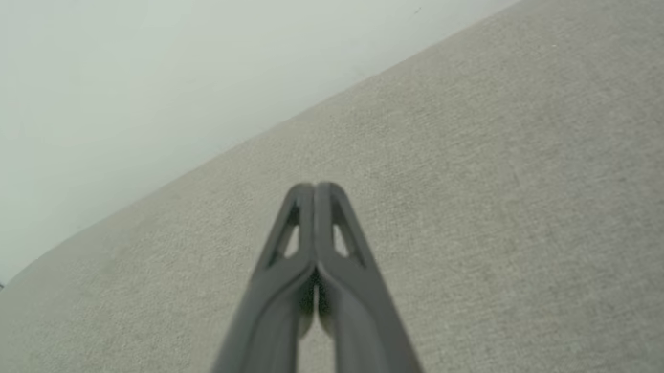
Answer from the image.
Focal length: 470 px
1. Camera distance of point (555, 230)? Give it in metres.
Estimated at 0.235 metres.
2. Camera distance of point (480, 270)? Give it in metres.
Estimated at 0.243 metres.
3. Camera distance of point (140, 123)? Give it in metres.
Estimated at 0.746 metres.
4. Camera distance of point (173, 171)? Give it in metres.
Estimated at 0.811 metres.
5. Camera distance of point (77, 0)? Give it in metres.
Estimated at 0.619 metres.
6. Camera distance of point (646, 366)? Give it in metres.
Estimated at 0.181 metres.
